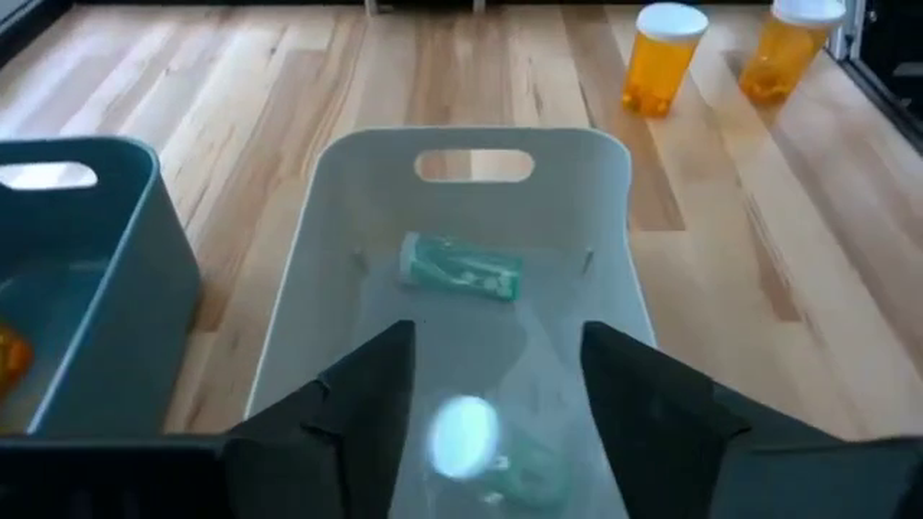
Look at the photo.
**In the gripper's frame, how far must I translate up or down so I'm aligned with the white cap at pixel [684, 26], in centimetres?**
up by 9.9

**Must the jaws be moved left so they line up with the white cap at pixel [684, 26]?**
No.

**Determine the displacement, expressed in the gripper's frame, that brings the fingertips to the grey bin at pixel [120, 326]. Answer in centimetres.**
left by 14.2 / down by 2.8 / forward by 6.1

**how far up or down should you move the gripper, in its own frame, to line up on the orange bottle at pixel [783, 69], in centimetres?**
up by 7.4

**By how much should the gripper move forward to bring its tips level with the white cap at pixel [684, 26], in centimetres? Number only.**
25.4

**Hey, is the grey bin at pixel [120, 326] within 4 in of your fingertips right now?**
No.

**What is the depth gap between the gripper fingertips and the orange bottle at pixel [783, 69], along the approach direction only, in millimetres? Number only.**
287

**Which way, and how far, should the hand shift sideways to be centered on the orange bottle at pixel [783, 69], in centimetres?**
right by 23.3

